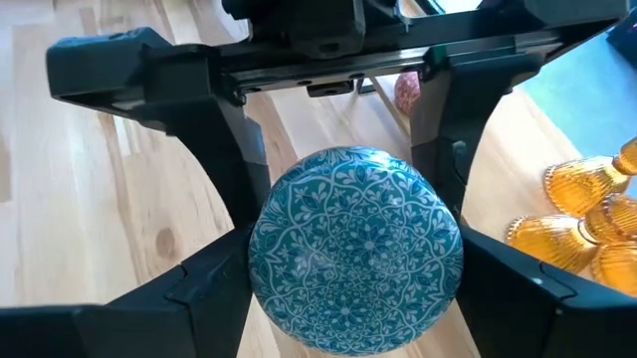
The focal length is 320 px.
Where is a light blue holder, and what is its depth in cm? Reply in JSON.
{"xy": [356, 243], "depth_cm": 8.4}
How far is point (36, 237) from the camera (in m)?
0.286
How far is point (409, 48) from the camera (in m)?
0.102
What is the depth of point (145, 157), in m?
0.340
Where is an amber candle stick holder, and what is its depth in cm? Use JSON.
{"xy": [580, 180], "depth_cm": 32.3}
